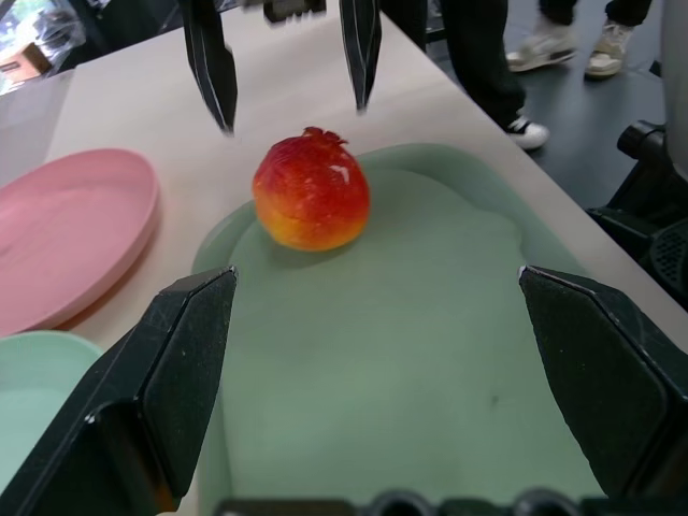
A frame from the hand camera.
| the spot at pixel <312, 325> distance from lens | 23.1 centimeters. |
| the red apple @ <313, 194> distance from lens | 22.3 centimeters. |
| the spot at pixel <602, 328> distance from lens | 7.2 centimeters. |
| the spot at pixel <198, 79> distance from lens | 21.2 centimeters. |
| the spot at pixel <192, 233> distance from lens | 30.3 centimeters. |
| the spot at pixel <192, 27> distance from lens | 19.6 centimeters. |
